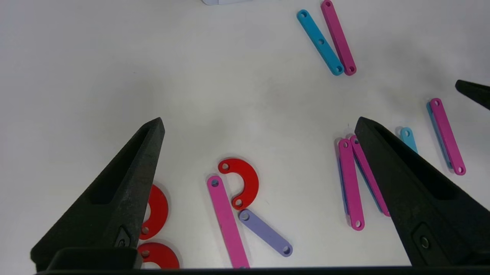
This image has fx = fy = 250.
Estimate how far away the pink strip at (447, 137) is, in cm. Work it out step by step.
Real size ≈ 13.1 cm
Edges: (433, 98), (461, 175)
Size in the image = √((461 - 433)² + (175 - 98)²) = 82 px
Distance from the camera = focal length · real size / size in the image = 250 · 13.1 / 82 = 39.9 cm
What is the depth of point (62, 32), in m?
0.324
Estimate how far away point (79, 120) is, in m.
0.309
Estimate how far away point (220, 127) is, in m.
0.341
